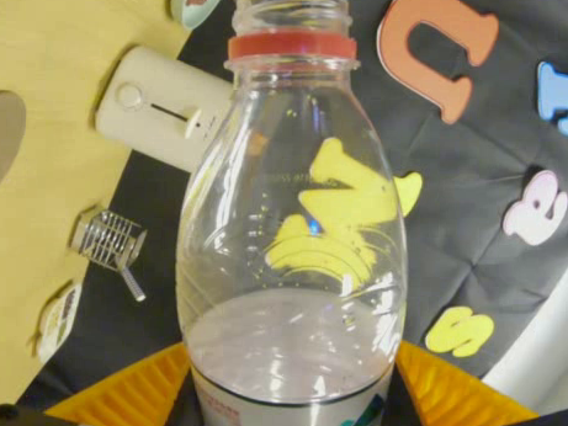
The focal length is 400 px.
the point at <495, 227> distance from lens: 103.0 centimetres
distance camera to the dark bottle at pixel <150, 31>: not found
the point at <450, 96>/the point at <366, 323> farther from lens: the point at <450, 96>
